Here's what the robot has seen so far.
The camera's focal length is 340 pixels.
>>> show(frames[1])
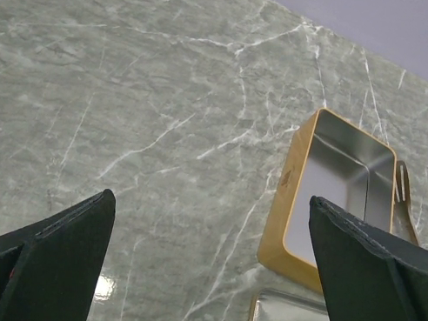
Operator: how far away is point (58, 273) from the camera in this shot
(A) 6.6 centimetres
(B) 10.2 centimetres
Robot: (B)
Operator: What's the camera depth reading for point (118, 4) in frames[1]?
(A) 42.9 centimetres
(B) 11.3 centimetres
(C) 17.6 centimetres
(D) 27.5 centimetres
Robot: (A)
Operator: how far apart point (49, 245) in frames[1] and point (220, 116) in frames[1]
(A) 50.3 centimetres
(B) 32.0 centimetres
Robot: (B)
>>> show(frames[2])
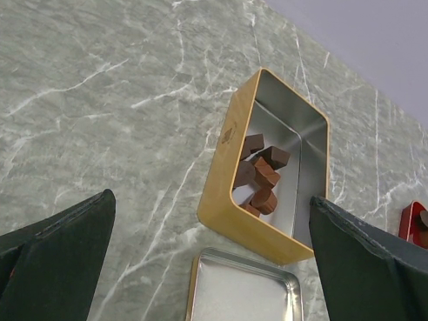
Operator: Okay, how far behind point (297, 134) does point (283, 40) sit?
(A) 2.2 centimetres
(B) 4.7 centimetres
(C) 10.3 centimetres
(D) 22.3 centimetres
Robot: (C)
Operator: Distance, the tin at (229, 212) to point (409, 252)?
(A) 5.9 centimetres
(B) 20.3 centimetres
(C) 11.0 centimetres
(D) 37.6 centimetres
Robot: (B)
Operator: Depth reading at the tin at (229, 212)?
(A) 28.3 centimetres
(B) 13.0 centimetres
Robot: (A)
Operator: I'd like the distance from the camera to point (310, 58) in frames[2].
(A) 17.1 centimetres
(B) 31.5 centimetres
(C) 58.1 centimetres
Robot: (C)
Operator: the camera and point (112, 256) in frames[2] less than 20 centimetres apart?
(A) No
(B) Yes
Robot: (A)
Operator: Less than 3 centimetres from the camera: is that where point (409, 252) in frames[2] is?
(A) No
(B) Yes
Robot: (A)
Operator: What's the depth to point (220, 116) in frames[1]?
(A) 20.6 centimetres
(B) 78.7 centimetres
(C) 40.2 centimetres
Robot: (C)
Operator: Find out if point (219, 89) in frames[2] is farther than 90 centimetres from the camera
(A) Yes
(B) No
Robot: (B)
